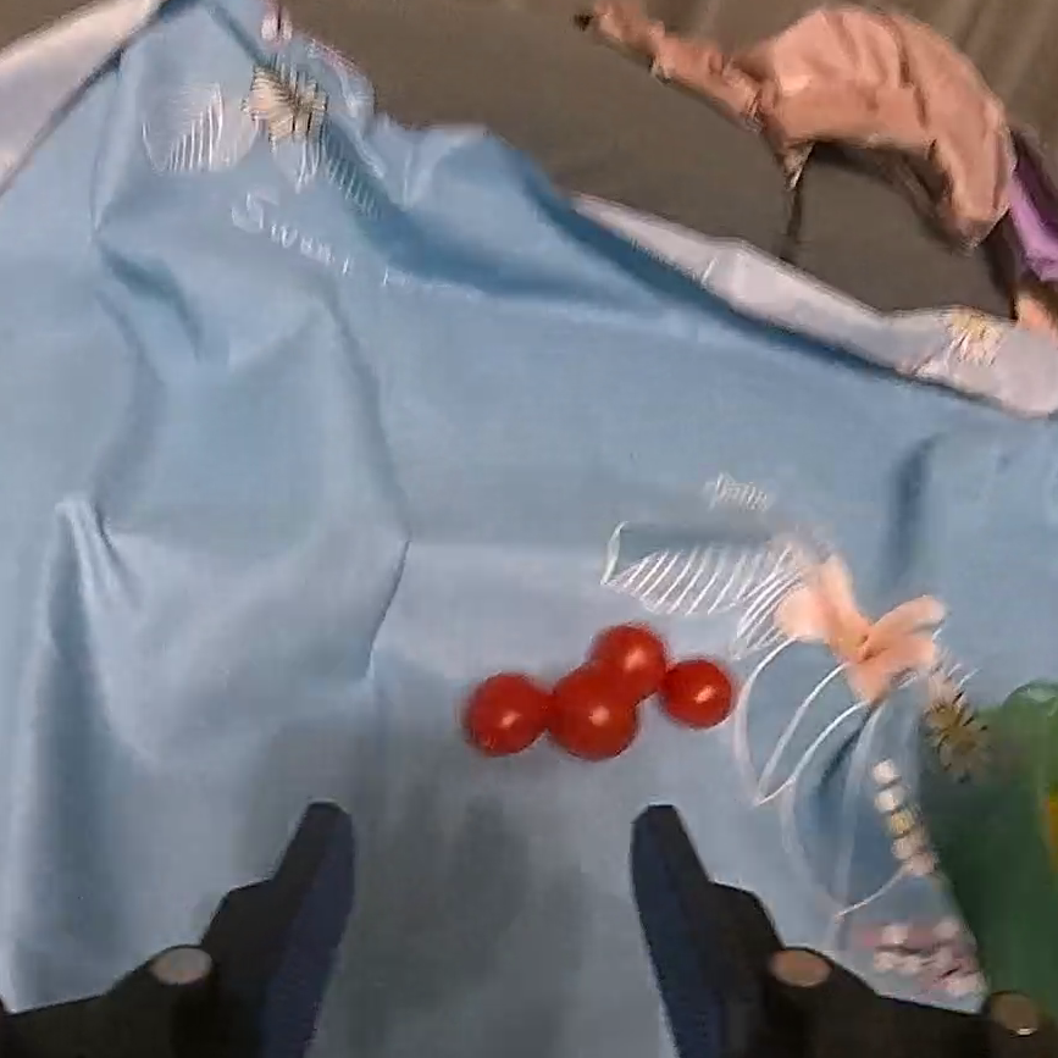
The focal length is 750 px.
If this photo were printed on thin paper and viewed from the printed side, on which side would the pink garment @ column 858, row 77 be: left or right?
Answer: right
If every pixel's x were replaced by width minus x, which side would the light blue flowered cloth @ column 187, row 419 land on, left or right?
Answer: right
